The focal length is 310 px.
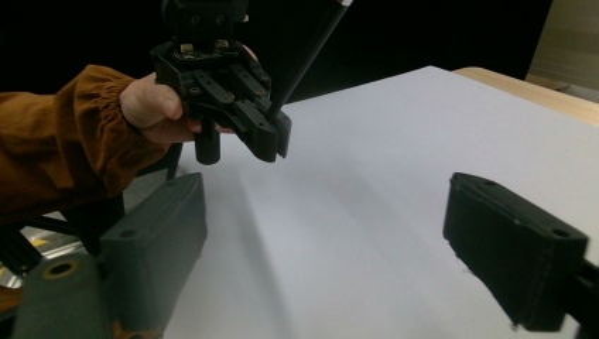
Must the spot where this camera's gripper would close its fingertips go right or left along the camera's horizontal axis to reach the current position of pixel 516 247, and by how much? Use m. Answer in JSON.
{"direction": "right", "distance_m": 0.039}

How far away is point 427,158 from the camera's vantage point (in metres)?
0.358

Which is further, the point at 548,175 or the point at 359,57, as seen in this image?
the point at 359,57

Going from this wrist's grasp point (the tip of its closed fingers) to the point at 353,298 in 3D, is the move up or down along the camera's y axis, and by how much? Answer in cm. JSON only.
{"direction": "down", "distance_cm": 9.0}

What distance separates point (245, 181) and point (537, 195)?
0.304 metres

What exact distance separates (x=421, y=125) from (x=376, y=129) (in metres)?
0.061

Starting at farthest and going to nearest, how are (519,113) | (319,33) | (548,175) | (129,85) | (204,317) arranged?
(519,113)
(548,175)
(129,85)
(204,317)
(319,33)

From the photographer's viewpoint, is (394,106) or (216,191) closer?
(216,191)

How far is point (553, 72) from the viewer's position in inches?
53.57

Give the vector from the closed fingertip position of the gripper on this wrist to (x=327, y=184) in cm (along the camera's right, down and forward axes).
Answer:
(2.4, 0.9, 23.8)

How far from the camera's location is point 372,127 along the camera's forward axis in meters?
0.438

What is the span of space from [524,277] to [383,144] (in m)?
0.341

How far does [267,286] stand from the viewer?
25.2cm

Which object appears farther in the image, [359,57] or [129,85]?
[359,57]

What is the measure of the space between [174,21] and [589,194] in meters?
0.378

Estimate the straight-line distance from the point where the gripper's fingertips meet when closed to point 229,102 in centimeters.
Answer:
10.8

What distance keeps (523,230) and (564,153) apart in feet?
1.171

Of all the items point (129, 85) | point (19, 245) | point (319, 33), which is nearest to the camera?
point (319, 33)

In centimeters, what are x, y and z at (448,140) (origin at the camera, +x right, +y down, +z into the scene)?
(18.8, -3.6, 38.2)

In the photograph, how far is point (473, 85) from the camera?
497 mm

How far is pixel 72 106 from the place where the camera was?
0.294m

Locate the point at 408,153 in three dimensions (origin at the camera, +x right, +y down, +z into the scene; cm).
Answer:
(13.5, -2.0, 37.3)

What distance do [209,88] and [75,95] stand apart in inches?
6.96

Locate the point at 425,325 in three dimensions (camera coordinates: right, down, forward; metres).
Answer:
(0.087, 0.107, 0.207)

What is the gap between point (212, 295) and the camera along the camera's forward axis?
25.1cm

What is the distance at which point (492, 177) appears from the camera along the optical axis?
31.6 cm

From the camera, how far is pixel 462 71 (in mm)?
610
